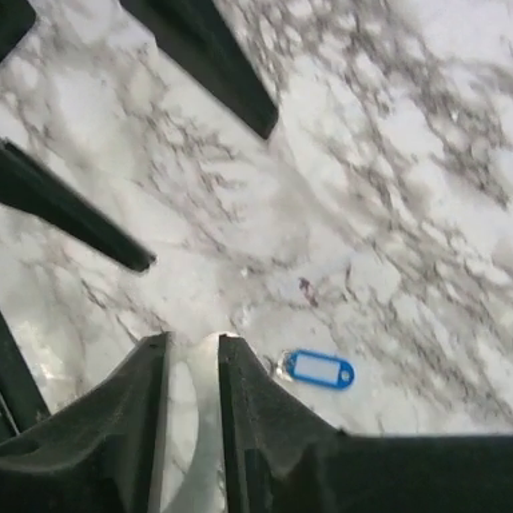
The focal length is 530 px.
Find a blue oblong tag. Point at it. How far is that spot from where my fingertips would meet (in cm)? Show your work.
Where the fingertips would meet: pixel (197, 350), depth ~ 14.9 cm
Blue oblong tag: pixel (313, 368), depth ~ 37.6 cm
Ahead = object depth - fingertip depth = 37.6 - 14.9 = 22.7 cm
Right of the fingertips ~ 7.4 cm
Down from the fingertips ~ 4.2 cm
Distance = sqrt(ahead**2 + right**2 + down**2) = sqrt(22.7**2 + 7.4**2 + 4.2**2) = 24.2 cm
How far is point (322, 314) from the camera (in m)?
0.388
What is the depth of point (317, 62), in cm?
46.0
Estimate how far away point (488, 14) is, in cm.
46.5
